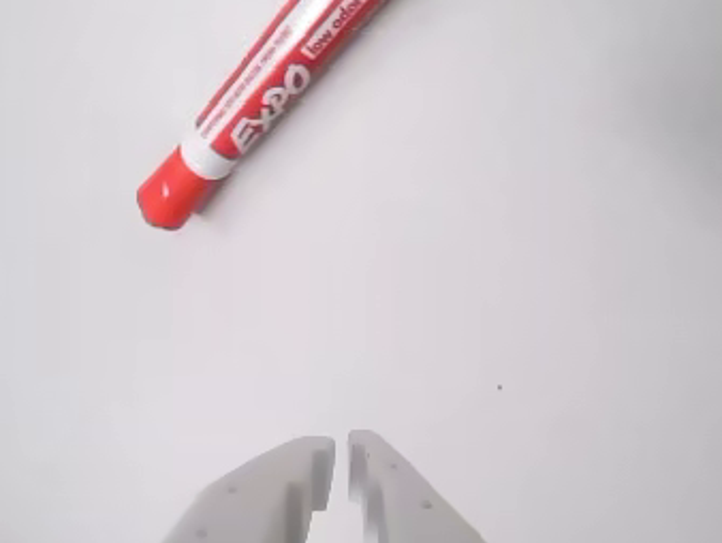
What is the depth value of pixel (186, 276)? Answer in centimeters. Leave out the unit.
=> 23.3
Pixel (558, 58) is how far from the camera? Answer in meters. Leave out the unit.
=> 0.177
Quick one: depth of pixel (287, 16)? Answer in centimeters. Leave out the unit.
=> 17.4
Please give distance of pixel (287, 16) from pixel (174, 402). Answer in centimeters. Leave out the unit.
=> 14.6
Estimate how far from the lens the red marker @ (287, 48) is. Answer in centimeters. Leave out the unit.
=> 17.5
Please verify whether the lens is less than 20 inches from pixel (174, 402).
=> Yes.
